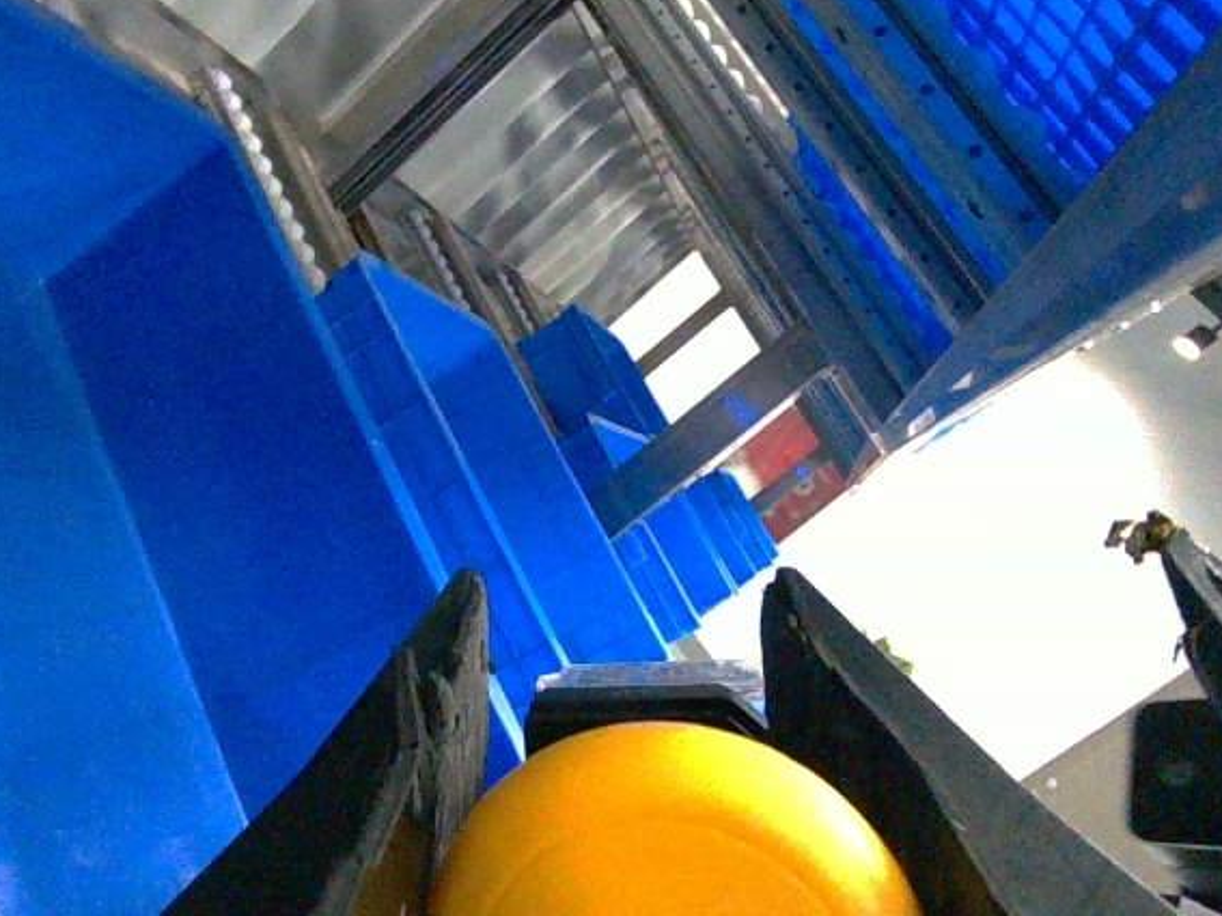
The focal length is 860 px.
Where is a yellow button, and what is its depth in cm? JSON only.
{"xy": [682, 830], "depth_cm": 6.3}
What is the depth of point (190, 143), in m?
0.55
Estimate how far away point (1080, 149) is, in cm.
35.0
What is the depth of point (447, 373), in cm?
99.4
